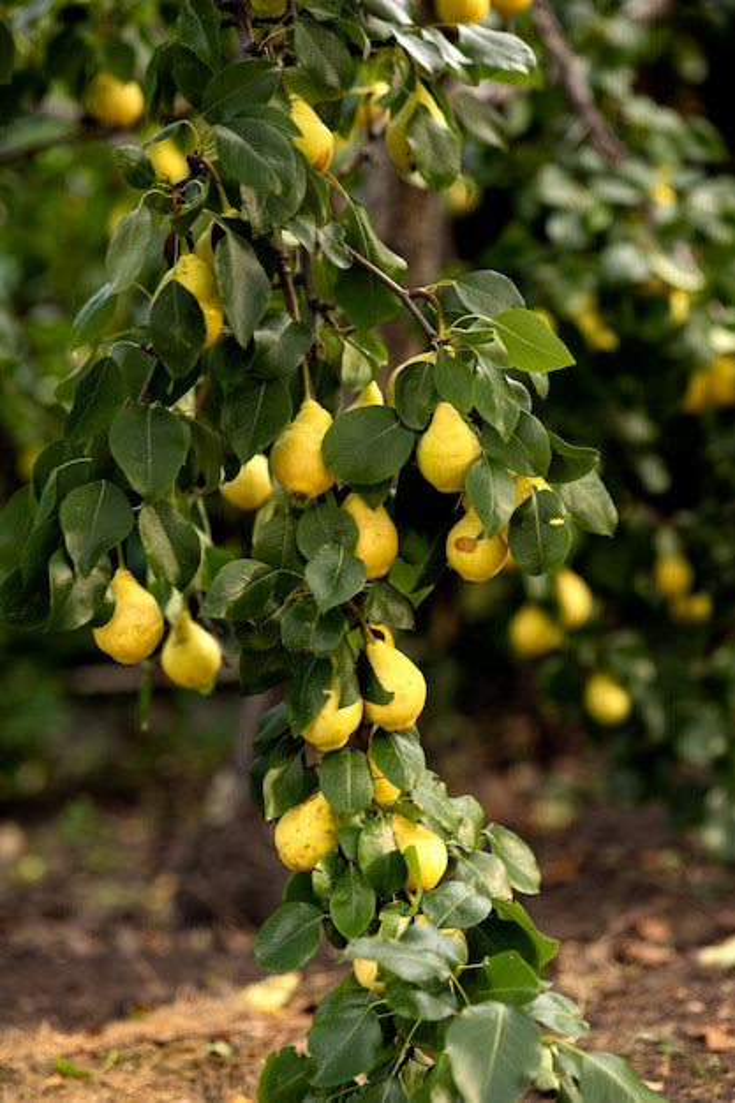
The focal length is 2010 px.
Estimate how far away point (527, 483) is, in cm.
163.2
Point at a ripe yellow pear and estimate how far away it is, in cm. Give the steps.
Pixel: (395, 684)
Edges: (385, 640), (404, 730)
Apparent size = √((404 − 385)² + (730 − 640)²) = 92 px
Actual size ≈ 7.6 cm
Distance from the camera = focal length × actual size ÷ apparent size = 2010 × 7.6 ÷ 92 = 166.0 cm
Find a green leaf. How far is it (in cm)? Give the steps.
Pixel: (242, 286)
Edges: (233, 233), (245, 346)
Apparent size = √((245 − 233)² + (346 − 233)²) = 114 px
Actual size ≈ 9.0 cm
Distance from the camera = focal length × actual size ÷ apparent size = 2010 × 9.0 ÷ 114 = 158.7 cm
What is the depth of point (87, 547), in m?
1.591
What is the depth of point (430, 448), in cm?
161.4
